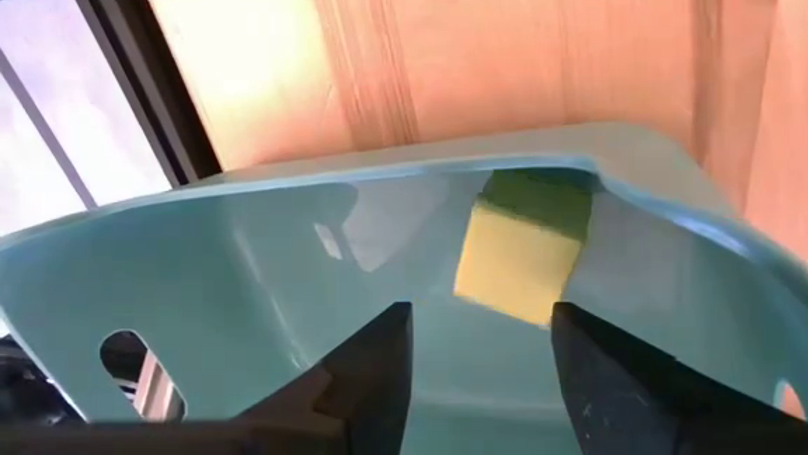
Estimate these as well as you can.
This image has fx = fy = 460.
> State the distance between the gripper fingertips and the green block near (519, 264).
1.8 cm
